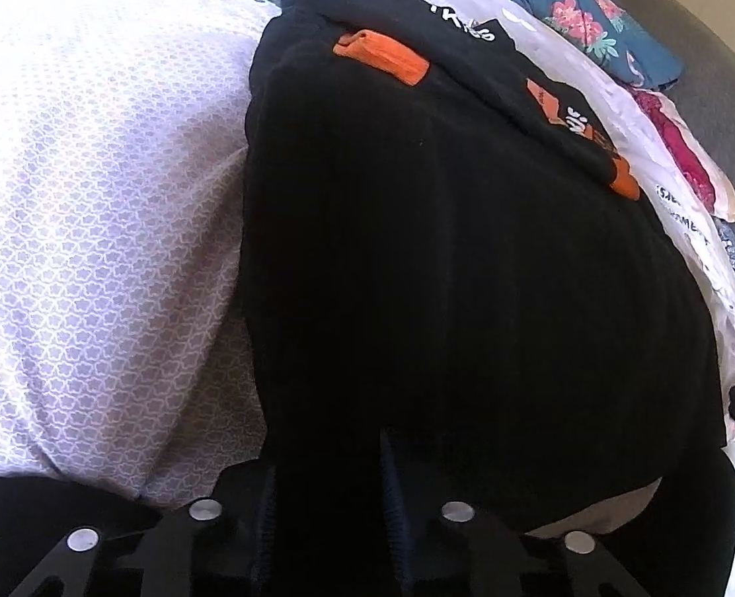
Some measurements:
Operator: Of the pink bedspread at (20, 233) and the surface at (286, 14), which sits deeper in the scene?
Robot: the surface at (286, 14)
Operator: Relative to the camera, is the surface at (558, 252) nearer than the black garment at (462, 285)? (yes/no)
Robot: no
Operator: what depth is the surface at (278, 63) at
I need it in inches.
Robot: 5.6 inches
Operator: Which object has the greater depth, the surface at (141, 85) or the surface at (649, 202)?
Robot: the surface at (649, 202)
Operator: Could you work out the distance between the pink bedspread at (20, 233) and the surface at (558, 252) in inches?
Robot: 8.5 inches
